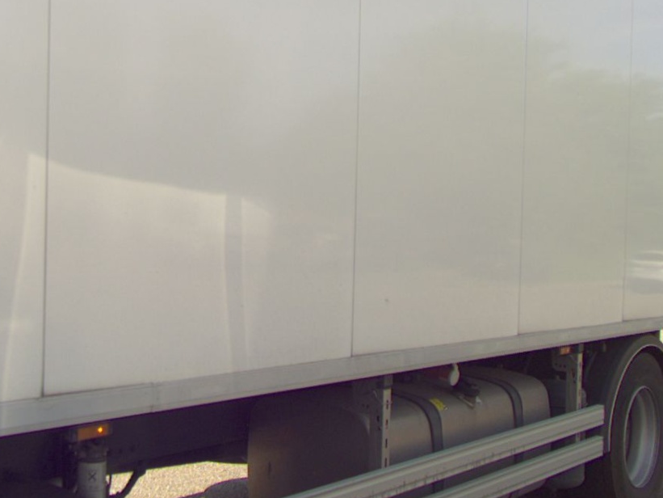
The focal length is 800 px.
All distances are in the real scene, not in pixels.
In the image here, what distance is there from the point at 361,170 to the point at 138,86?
112 cm

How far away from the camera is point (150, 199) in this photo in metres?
1.99

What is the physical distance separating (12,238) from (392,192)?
5.27 ft

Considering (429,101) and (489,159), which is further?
(489,159)

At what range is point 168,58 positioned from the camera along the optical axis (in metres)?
1.99

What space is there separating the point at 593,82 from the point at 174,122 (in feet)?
9.67

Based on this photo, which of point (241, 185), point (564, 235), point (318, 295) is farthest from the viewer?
point (564, 235)

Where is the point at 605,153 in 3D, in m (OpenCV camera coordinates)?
(1.35, -0.47, 4.53)

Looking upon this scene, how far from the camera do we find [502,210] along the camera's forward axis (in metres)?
3.67

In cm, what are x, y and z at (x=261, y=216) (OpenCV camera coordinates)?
(-21, -9, 244)

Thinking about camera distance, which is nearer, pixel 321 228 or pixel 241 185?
pixel 241 185

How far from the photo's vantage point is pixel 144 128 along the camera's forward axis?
1.96m

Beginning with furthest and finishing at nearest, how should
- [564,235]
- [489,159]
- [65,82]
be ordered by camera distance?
[564,235] → [489,159] → [65,82]

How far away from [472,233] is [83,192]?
2.00 m

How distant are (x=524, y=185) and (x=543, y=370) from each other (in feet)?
5.21

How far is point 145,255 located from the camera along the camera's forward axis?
193 cm

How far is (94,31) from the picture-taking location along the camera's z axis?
183 cm

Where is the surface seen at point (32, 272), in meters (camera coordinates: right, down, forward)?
(-0.69, 0.05, 1.77)

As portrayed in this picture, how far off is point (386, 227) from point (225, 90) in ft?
3.02

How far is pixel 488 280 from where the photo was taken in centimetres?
358

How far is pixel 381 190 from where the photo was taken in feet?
9.75

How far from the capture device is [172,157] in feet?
6.66

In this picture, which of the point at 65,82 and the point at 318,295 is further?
the point at 318,295
